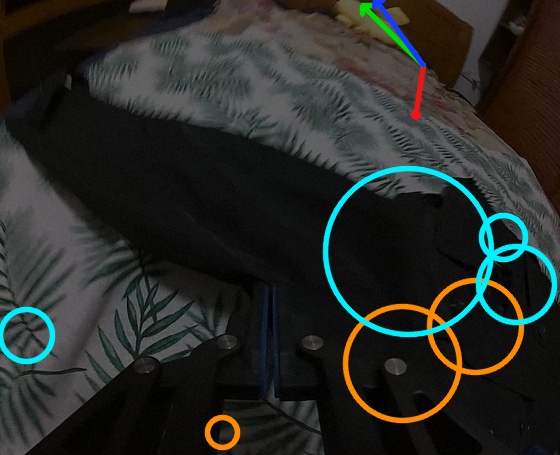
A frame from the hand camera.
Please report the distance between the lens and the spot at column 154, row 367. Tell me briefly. Approximately 62 mm.
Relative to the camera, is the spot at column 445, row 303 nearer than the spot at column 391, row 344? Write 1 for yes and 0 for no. 0
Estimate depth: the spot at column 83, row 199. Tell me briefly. Depth: 149 mm.
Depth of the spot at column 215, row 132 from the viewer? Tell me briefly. Roughly 210 mm.
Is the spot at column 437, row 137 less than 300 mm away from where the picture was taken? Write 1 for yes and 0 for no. 0
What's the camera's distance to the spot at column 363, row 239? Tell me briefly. Estimated at 180 mm.
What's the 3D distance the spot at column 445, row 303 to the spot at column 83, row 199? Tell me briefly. The distance is about 285 mm.
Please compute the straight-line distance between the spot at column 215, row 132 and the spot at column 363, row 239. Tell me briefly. 146 mm or so.
